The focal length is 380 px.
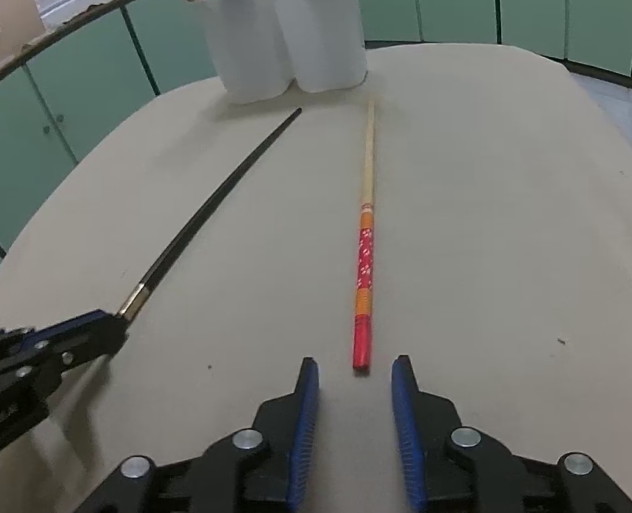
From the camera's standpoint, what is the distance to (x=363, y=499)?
0.099 meters

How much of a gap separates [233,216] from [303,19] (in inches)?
7.34

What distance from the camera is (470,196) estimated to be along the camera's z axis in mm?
181

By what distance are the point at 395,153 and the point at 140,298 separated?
0.570ft

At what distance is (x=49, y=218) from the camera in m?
0.323

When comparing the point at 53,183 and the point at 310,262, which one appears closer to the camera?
the point at 310,262

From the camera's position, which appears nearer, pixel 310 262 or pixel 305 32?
pixel 310 262

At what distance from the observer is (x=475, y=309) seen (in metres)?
0.136

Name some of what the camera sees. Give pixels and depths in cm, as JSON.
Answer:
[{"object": "holders", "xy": [288, 29], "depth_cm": 28.4}]

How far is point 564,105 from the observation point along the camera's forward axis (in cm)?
23.1

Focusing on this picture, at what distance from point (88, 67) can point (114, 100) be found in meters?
0.180

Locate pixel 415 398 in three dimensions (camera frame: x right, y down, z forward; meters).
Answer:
(0.026, 0.038, 0.093)

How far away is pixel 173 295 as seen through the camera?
18.7cm

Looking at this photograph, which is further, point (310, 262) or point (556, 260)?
point (310, 262)

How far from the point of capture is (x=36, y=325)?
0.207 m

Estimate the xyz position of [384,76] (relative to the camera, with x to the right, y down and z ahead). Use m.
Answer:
(0.062, -0.174, 0.327)

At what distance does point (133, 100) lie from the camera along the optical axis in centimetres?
126.6

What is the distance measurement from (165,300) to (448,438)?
0.158 m
